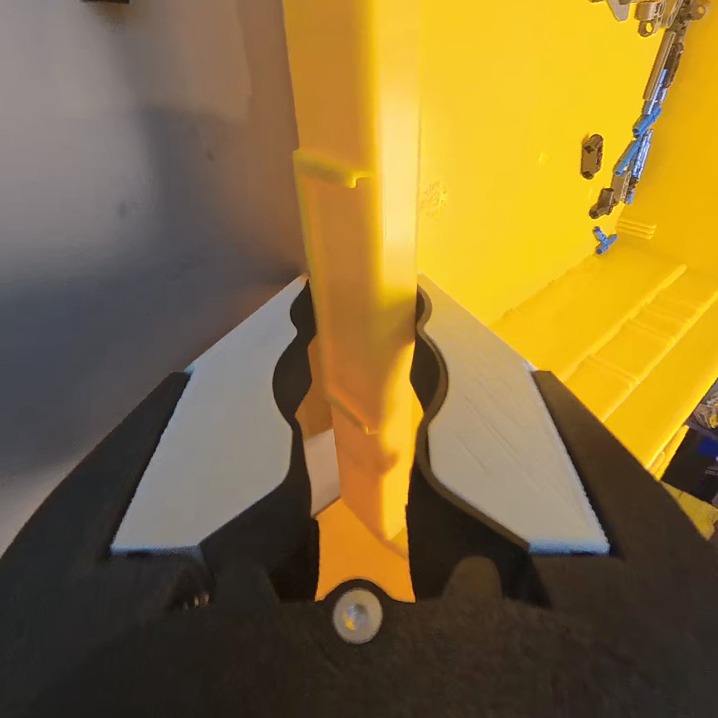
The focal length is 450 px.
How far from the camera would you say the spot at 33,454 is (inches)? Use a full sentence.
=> The estimated depth of the spot at 33,454 from the camera is 4.9 inches.
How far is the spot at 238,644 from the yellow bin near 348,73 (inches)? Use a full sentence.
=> The direct distance between the spot at 238,644 and the yellow bin near 348,73 works out to 3.6 inches.
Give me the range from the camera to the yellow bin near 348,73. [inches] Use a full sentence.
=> The distance from the camera to the yellow bin near 348,73 comes out to 3.3 inches.
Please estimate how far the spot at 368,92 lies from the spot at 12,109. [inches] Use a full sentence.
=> Measured point to point, the spot at 368,92 and the spot at 12,109 are 2.7 inches apart.
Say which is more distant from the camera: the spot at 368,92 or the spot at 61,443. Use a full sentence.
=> Between the spot at 61,443 and the spot at 368,92, the one that lies farther from the camera is the spot at 61,443.
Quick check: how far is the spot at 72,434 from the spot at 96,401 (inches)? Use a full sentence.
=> distance from the spot at 72,434 to the spot at 96,401 is roughly 0.4 inches
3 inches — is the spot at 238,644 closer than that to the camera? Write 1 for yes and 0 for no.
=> 1
